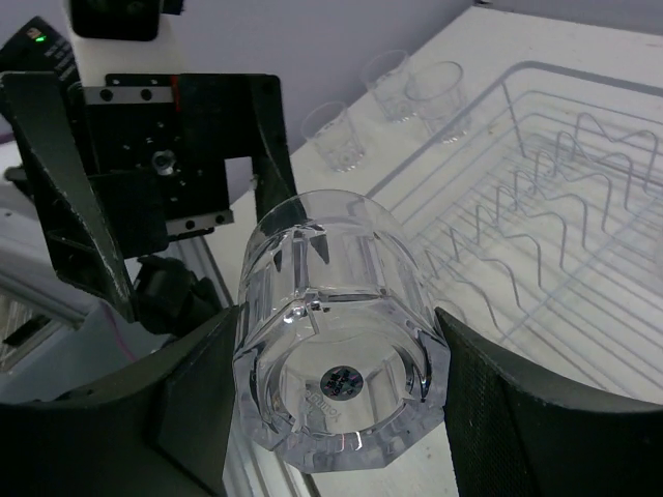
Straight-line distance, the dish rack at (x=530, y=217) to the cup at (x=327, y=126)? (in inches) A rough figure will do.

14

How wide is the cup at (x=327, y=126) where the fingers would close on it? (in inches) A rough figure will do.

3

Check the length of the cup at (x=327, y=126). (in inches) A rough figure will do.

4

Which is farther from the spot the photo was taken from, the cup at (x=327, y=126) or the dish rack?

cup

